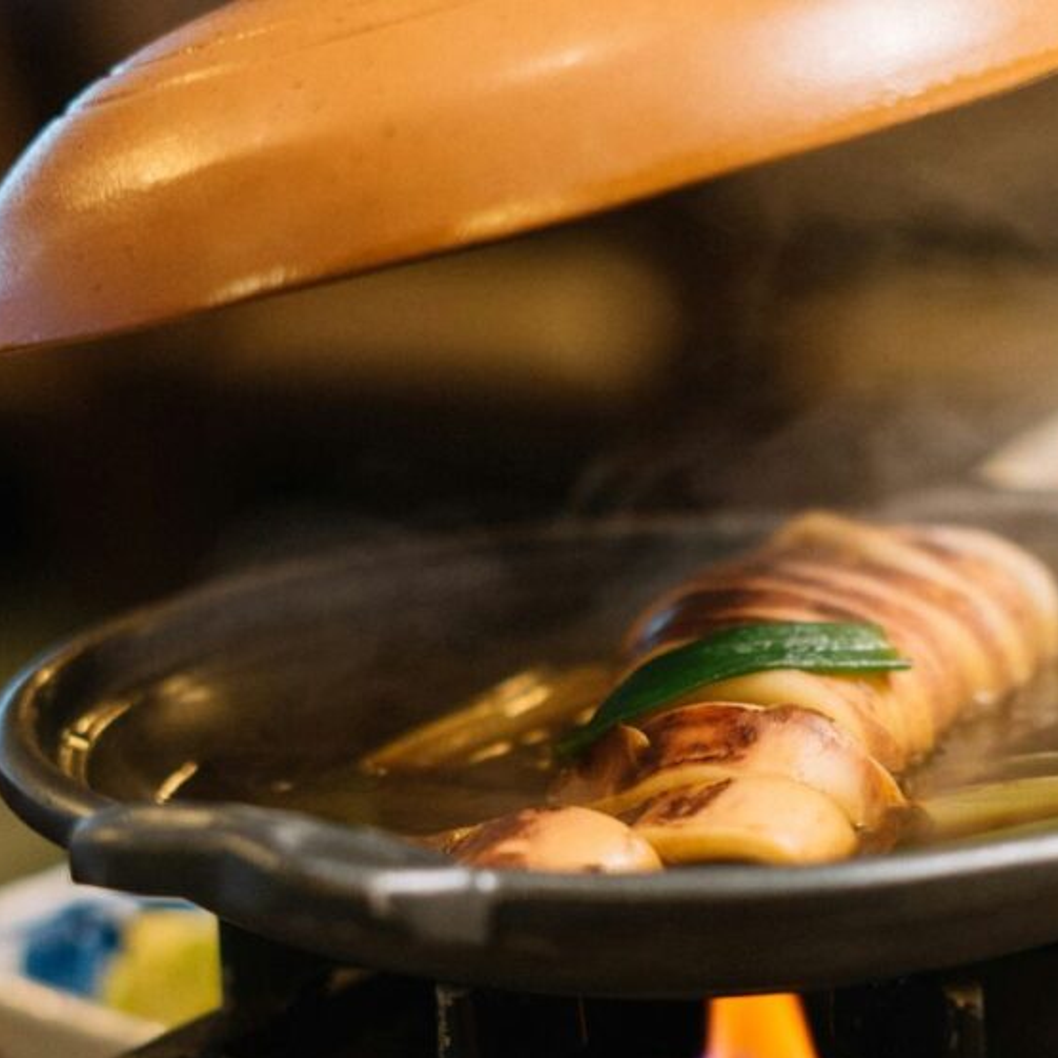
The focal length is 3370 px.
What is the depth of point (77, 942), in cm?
55.8
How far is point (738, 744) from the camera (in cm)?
41.2
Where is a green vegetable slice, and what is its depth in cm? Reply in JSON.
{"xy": [738, 660], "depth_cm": 43.0}
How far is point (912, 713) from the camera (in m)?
0.450
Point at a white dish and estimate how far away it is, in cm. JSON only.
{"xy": [6, 992], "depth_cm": 52.9}
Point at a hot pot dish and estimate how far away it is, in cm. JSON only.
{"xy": [706, 744], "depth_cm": 41.5}
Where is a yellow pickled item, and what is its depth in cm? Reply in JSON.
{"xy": [164, 967], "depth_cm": 53.1}
